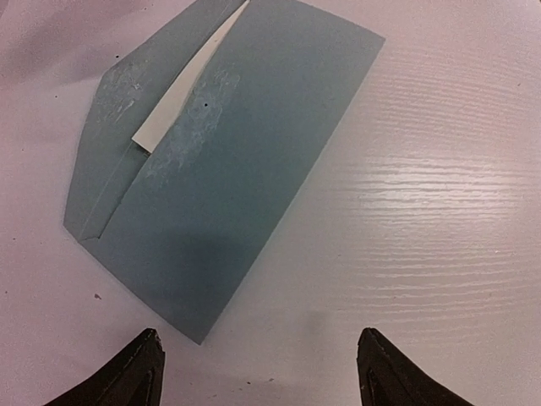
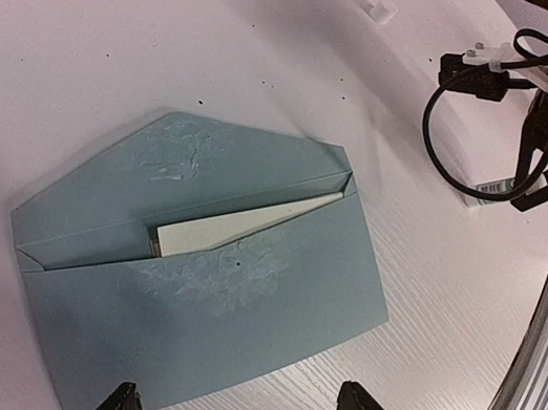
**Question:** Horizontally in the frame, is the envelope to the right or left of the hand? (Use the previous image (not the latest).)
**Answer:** left

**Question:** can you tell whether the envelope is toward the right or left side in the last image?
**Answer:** left

